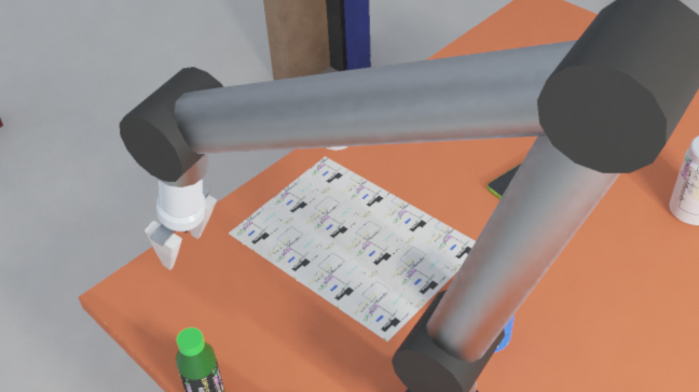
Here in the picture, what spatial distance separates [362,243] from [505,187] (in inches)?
9.06

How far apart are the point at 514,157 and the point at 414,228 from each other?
0.21 m

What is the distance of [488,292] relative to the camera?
739mm

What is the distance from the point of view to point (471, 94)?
2.004 feet

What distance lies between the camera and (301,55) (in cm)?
240.0

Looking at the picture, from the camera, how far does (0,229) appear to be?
6.916 ft

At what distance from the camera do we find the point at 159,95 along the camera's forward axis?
84.4 centimetres

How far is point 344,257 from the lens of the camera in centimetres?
119.8

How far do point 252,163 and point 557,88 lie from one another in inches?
68.46

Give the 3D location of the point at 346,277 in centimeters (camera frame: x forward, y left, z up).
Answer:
(117.4, 0.4, -11.1)

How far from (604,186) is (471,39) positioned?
974mm

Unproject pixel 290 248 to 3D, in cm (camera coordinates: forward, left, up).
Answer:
(121.5, 8.3, -7.4)

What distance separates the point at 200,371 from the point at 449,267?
0.38 m

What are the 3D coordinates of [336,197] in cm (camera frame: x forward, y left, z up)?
(128.3, 2.0, -0.2)

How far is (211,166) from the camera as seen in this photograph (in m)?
2.24

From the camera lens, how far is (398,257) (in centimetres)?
119.5

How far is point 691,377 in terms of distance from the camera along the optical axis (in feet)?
3.43
